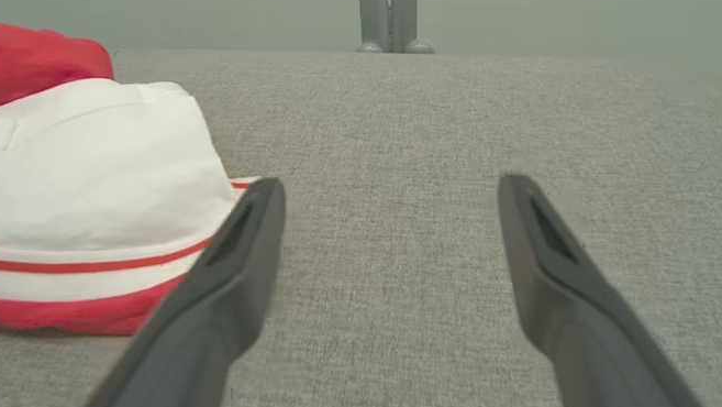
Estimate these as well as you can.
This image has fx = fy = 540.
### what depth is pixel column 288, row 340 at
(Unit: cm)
Looks like 19.7 centimetres.

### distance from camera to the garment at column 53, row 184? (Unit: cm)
Somewhere near 21.5 centimetres.

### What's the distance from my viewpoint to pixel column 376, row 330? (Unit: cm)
19.8 centimetres from the camera.

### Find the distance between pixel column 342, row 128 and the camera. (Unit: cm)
30.2 centimetres or so.

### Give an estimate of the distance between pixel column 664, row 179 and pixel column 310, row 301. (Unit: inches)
About 7.0 inches.

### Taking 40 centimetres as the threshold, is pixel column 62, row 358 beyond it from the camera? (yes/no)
no

